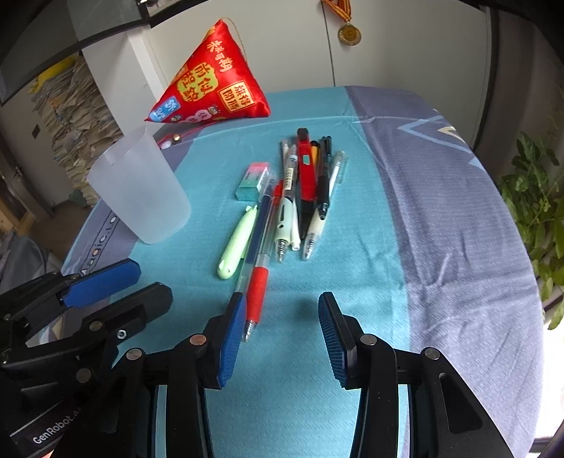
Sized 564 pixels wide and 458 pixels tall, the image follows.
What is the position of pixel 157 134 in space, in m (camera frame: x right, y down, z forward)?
(-0.276, -0.213, 0.404)

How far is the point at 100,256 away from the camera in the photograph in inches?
7.93

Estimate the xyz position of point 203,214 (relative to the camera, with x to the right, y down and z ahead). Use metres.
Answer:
(-0.076, -0.015, 0.205)

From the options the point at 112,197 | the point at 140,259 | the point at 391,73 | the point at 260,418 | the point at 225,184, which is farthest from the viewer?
the point at 391,73

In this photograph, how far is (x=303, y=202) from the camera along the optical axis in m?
0.18

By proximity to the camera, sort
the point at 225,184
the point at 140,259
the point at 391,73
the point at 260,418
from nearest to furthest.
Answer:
the point at 260,418 < the point at 140,259 < the point at 225,184 < the point at 391,73

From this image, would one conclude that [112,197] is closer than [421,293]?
No

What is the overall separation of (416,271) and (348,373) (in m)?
0.10

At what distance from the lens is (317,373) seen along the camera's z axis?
105mm

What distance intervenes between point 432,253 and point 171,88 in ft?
1.31

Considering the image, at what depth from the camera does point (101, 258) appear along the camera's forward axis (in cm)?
19.9

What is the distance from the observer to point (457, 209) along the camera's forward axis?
153 mm

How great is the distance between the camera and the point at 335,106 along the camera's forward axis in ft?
1.00

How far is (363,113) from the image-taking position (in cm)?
27.7

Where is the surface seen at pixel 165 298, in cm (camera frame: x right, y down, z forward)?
(-6.4, 3.7, 10.5)

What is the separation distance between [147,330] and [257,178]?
0.17m

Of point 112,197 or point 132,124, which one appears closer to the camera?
point 112,197

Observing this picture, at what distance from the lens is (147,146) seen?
5.64 inches

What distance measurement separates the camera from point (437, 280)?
12.0cm

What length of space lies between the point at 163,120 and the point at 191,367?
0.38 metres

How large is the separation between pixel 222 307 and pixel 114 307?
76 millimetres

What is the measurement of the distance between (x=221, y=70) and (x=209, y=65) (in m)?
0.02

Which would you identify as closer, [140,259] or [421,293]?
[421,293]
